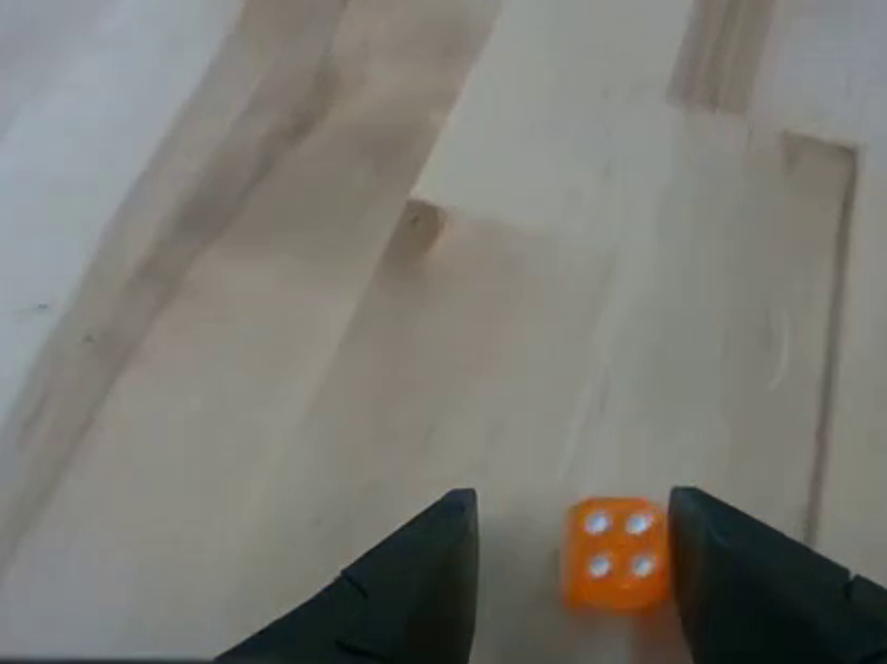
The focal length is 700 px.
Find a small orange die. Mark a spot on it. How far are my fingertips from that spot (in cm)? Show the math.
Where the fingertips would meet: at (580, 513), depth ≈ 11.0 cm
Small orange die: at (615, 555), depth ≈ 10.4 cm
Forward = object depth - fingertip depth = 10.4 - 11.0 = -0.6 cm
Right of the fingertips ≈ 0.5 cm
Down from the fingertips ≈ 0.6 cm
Total distance = √(forward² + right² + down²) = √((-0.6)² + 0.5² + 0.6²) = 1.0 cm
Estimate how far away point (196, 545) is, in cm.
11.0
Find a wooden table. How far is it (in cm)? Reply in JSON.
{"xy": [148, 322], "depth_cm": 12.7}
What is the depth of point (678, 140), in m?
0.15
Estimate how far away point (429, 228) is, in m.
0.14
